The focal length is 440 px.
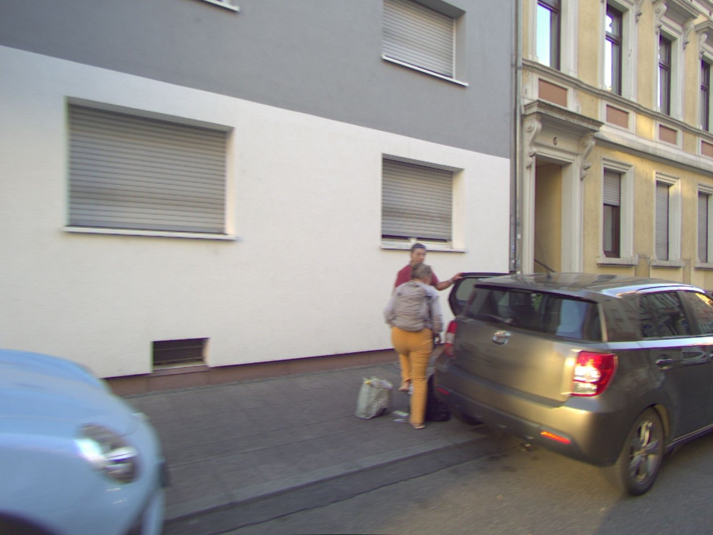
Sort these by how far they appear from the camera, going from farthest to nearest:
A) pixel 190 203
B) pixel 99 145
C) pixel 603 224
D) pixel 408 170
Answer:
pixel 603 224, pixel 408 170, pixel 190 203, pixel 99 145

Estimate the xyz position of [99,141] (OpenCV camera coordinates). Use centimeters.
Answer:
(-288, -135, 485)

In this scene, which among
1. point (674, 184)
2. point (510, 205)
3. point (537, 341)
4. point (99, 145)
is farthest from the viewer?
point (674, 184)

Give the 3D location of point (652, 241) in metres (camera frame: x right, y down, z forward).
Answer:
(7.85, -0.65, 11.85)

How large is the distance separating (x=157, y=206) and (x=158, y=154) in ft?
1.92

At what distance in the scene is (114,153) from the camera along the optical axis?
16.1ft

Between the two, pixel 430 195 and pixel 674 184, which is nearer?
pixel 430 195

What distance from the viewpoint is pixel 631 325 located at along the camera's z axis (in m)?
3.25

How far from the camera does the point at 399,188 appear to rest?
7187 mm

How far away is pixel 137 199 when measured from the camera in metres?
5.02

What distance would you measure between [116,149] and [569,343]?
4.92 m

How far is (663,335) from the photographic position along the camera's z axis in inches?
140

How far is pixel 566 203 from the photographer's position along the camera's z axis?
374 inches

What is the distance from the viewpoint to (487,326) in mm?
3621

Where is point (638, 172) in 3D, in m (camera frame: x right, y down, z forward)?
(7.08, -2.29, 11.19)

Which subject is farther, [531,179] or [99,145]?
[531,179]

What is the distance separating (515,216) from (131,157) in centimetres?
656

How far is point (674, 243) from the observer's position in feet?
40.3

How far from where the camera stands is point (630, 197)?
432 inches

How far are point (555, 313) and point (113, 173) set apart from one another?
15.6 feet

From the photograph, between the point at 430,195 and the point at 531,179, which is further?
the point at 531,179

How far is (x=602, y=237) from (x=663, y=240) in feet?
8.10

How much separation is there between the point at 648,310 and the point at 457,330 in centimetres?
149
